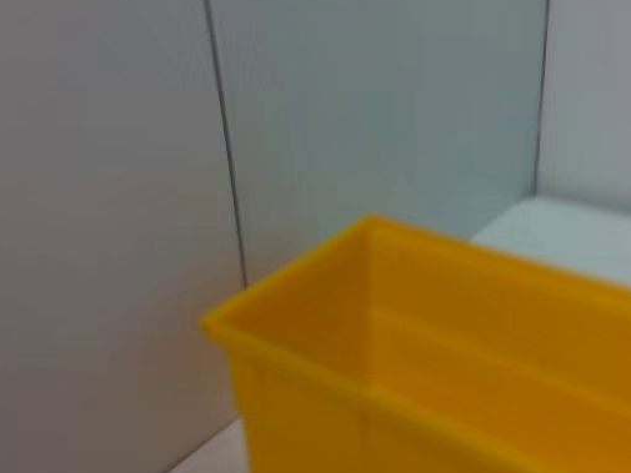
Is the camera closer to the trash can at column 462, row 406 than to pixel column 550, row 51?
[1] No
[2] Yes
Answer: [2] Yes
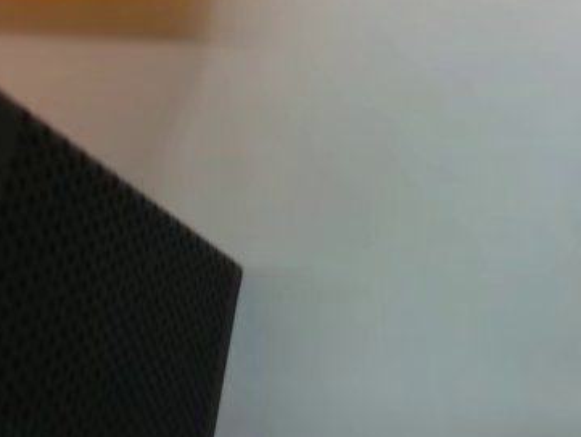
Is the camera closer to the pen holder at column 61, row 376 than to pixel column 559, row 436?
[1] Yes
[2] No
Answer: [1] Yes
